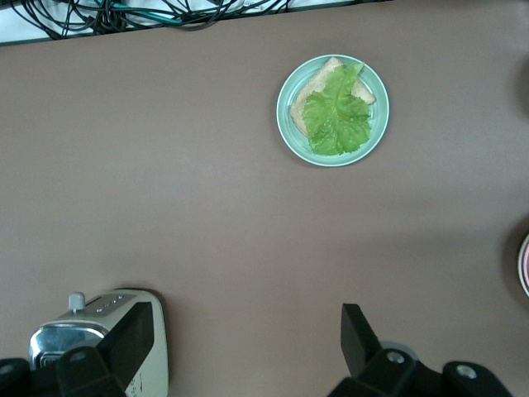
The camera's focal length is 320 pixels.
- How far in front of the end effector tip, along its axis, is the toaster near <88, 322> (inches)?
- 12.4 inches
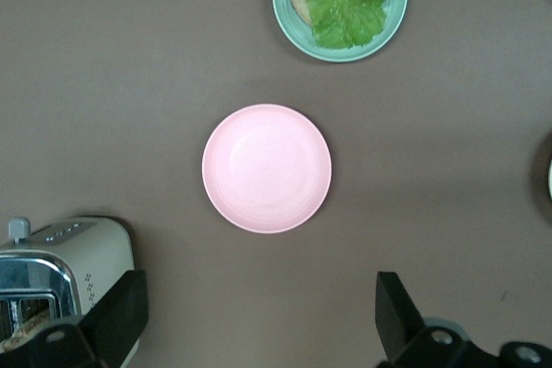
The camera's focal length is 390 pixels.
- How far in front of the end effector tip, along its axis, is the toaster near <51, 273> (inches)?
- 11.5 inches
